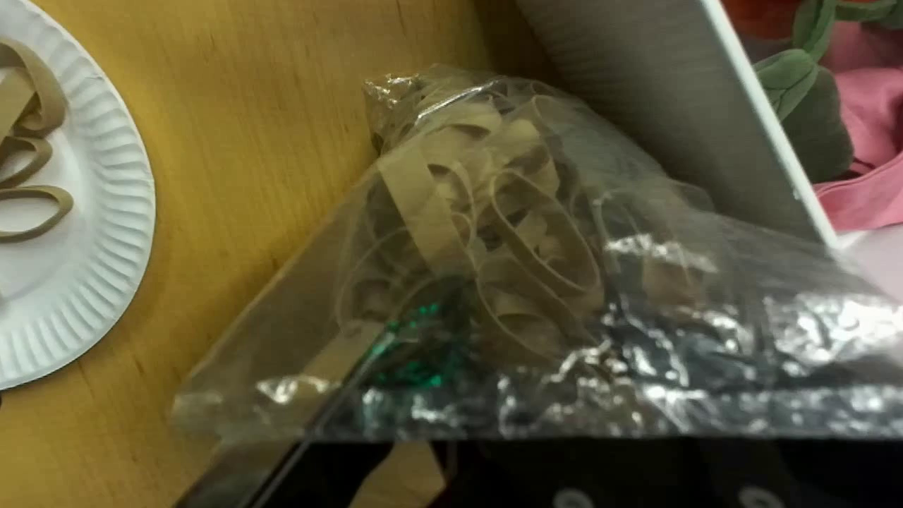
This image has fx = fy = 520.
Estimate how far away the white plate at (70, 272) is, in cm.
27.3
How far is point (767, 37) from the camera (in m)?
0.27
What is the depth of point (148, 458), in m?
0.32
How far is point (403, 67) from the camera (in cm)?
28.9
